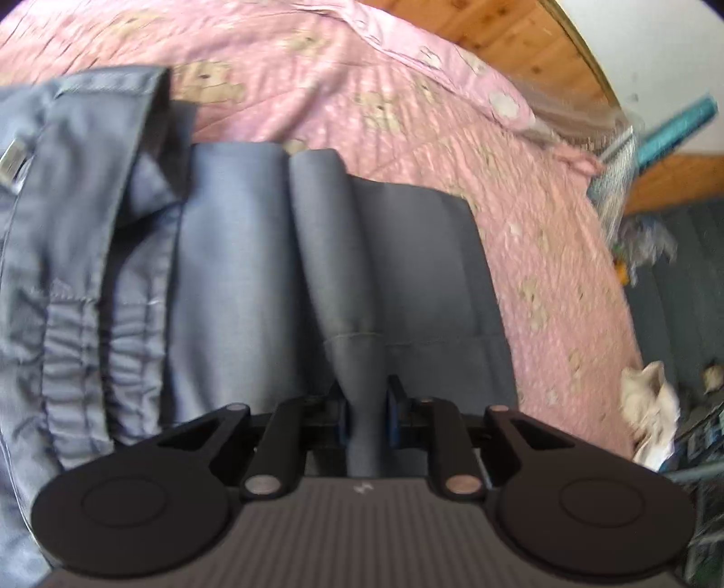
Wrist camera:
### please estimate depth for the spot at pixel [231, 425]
0.078m

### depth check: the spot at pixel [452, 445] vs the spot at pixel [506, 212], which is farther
the spot at pixel [506, 212]

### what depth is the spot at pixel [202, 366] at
0.115m

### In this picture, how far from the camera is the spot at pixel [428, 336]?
0.181m

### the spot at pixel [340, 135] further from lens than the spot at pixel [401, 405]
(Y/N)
Y

